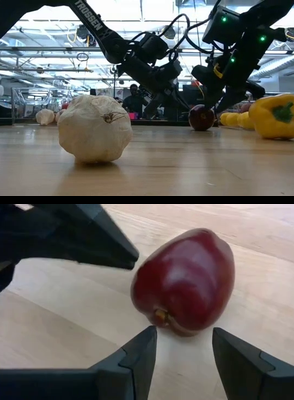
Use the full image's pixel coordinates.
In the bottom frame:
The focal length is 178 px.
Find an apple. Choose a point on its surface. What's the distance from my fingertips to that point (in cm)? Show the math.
Where the fingertips would meet: at (187, 332), depth ≈ 10.9 cm
Apple: at (184, 280), depth ≈ 10.9 cm
Ahead = object depth - fingertip depth = 10.9 - 10.9 = 0.0 cm
Right of the fingertips ≈ -0.2 cm
Down from the fingertips ≈ -3.2 cm
Total distance = √(ahead² + right² + down²) = √(0.0² + (-0.2)² + (-3.2)²) = 3.2 cm
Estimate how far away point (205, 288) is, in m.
0.111
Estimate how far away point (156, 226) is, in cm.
20.6
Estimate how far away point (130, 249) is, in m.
0.118
